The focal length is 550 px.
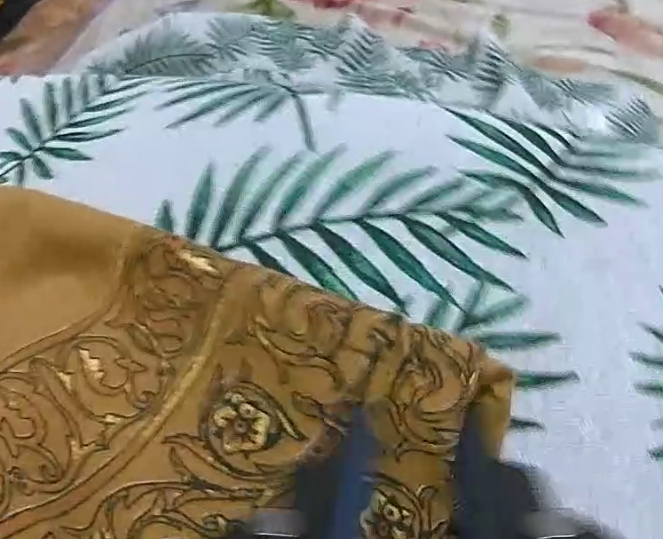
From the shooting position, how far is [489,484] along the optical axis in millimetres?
91

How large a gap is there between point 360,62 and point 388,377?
52.7 cm

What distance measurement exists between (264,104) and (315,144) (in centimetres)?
3.3

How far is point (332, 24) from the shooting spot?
717mm

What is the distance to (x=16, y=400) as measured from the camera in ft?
0.448

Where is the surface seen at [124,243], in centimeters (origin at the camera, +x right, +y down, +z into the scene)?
(-6.4, -0.8, 16.0)

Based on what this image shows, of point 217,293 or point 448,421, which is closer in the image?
point 448,421

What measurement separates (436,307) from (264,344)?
0.155 feet

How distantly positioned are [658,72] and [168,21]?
650 millimetres

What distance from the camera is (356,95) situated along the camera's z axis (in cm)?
20.0

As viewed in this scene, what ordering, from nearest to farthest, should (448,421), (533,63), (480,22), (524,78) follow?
(448,421), (524,78), (533,63), (480,22)

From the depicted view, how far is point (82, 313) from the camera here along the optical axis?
152 millimetres

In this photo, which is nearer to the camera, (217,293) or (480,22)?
(217,293)

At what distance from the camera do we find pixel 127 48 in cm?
60.1

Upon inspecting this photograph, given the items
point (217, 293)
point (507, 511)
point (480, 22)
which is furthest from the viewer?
point (480, 22)

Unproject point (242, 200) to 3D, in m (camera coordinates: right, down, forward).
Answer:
(-0.029, -0.022, 0.177)

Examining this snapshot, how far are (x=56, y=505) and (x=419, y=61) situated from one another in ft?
1.930

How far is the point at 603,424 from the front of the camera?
0.398ft

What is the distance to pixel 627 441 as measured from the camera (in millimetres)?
118

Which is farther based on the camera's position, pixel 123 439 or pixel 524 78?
pixel 524 78

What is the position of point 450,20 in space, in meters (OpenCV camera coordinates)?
(0.161, -0.356, 0.712)

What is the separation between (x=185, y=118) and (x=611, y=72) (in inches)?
24.54

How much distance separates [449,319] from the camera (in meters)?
0.144
